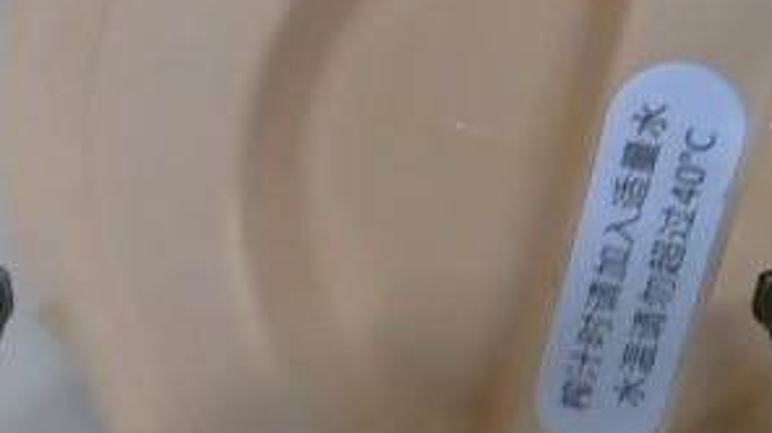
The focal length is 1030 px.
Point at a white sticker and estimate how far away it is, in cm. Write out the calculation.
Pixel: (674, 129)
Endpoints: (574, 241), (702, 277)
Apparent span = sqrt((702 - 574)**2 + (277 - 241)**2) = 133 px
True span ~ 1.3 cm
Distance = focal length * true span / apparent span = 1030 * 1.3 / 133 = 10.1 cm
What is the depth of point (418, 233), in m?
0.11
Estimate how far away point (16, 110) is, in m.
0.11
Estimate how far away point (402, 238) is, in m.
0.11
